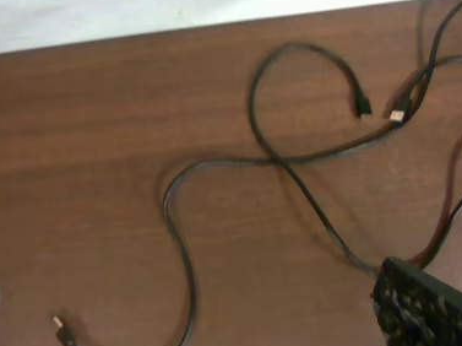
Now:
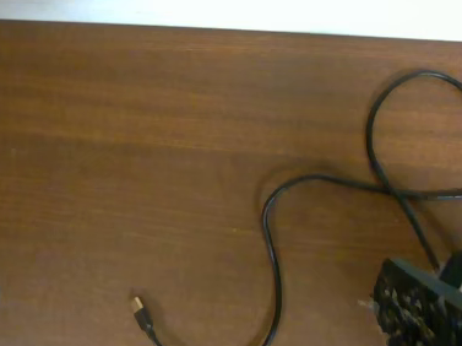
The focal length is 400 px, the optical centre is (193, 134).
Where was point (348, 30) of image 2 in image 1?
[216, 19]
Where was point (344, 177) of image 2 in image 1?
[235, 157]
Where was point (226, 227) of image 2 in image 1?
[132, 229]
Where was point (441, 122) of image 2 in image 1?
[314, 88]
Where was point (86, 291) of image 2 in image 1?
[6, 323]
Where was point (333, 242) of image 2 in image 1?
[234, 220]
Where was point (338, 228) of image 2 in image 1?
[237, 207]
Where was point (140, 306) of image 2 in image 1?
[60, 325]
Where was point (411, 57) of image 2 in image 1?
[278, 33]
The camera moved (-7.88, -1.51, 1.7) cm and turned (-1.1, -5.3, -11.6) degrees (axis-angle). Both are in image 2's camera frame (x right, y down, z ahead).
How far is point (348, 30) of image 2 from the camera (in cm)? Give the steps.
Match in image 1: (216, 19)
Lens distortion: small
Corrected for the turn = (216, 19) rotated by (1.1, 5.3, 11.6) degrees = (277, 20)
Shift in x = 277 − 348 = -71 px
Pixels from centre = 277 − 193 = 84 px
Depth = (focal length × move right − pixels from centre × move ahead) / shift = (400 × (-7.88) − 84 × 1.7) / (-71) = (-3152 − 142.8) / (-71) = -3294.8 / (-71) = 46.4 cm
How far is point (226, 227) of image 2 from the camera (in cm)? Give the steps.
Match in image 1: (132, 229)
Lens distortion: small
Corrected for the turn = (132, 229) rotated by (1.1, 5.3, 11.6) degrees = (153, 210)
Shift in x = 153 − 226 = -73 px
Pixels from centre = 153 − 193 = -40 px
Depth = (focal length × move right − pixels from centre × move ahead) / shift = (400 × (-7.88) − (-40) × 1.7) / (-73) = (-3152 − (-68)) / (-73) = -3084 / (-73) = 42.2 cm
